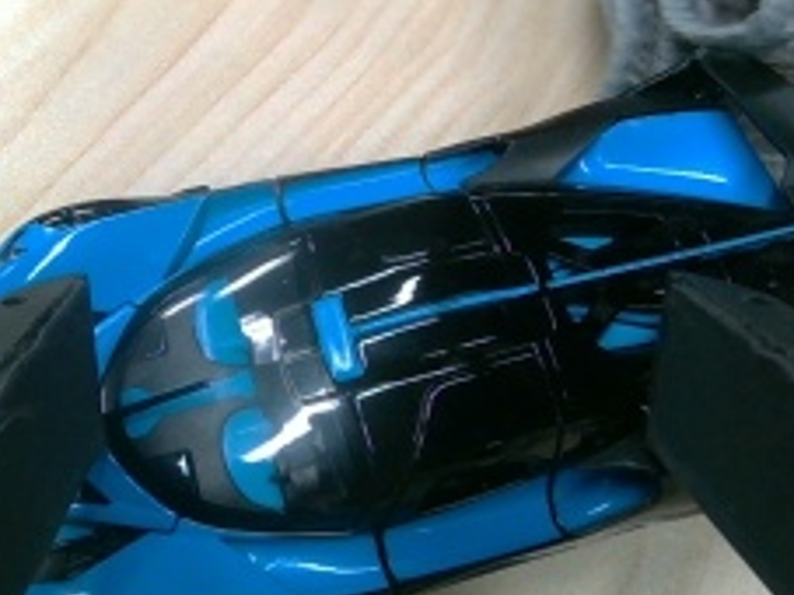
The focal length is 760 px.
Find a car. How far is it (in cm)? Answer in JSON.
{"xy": [376, 334], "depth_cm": 9.9}
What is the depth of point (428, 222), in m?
0.109
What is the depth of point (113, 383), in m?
0.105
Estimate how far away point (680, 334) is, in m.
0.084
